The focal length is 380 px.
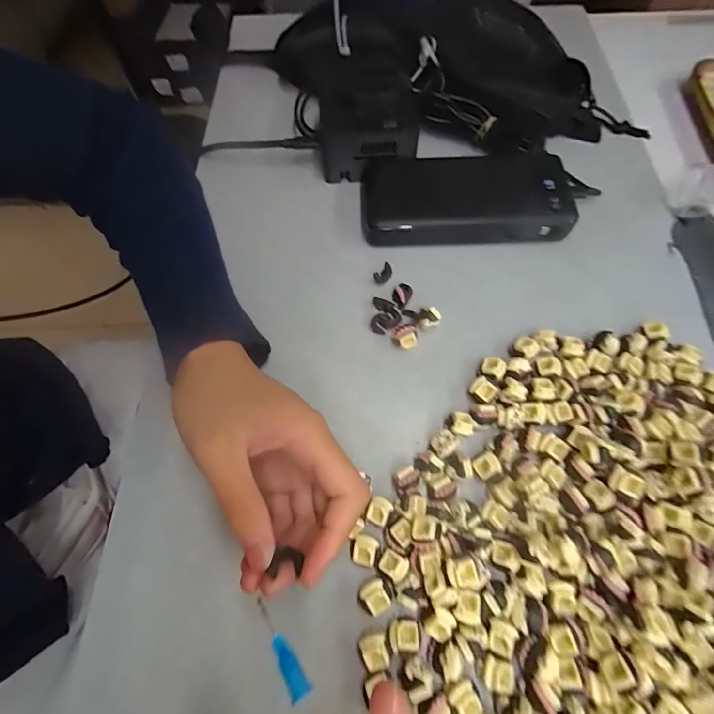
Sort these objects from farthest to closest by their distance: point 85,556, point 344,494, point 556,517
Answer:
point 85,556 > point 556,517 > point 344,494

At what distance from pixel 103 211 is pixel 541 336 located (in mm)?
328

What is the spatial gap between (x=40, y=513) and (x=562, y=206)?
50.5 cm

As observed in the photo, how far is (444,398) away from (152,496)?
0.190 metres

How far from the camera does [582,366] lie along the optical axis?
0.248m

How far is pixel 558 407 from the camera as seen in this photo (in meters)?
0.234

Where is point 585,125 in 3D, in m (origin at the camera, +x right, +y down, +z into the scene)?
(0.207, -0.209, 0.347)

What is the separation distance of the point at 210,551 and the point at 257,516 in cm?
7.6

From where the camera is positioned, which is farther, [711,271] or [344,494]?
[711,271]

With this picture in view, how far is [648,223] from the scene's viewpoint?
12.28 inches

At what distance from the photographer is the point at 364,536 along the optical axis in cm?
20.8

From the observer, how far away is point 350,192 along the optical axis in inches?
13.15

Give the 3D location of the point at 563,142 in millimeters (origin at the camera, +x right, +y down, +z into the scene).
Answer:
(185, -193, 345)

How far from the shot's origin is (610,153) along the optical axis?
344 mm

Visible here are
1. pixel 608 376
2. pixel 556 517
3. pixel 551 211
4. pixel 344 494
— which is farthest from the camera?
pixel 551 211

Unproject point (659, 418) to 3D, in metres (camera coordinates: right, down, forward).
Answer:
(0.181, 0.037, 0.231)

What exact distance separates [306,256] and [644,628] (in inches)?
11.83

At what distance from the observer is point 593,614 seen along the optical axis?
192mm

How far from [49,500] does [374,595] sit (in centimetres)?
32.5

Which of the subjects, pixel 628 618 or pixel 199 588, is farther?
pixel 199 588

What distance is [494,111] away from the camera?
1.061 feet

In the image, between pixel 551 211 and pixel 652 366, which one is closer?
pixel 652 366

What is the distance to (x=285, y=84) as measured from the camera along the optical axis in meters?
0.399
